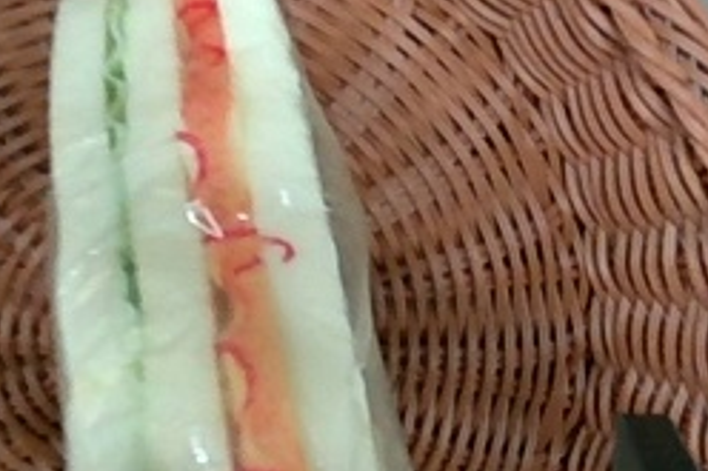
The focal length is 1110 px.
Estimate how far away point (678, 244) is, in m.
0.250
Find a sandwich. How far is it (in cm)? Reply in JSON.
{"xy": [204, 349], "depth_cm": 17.5}
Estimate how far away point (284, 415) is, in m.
0.173
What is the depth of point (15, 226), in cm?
27.2
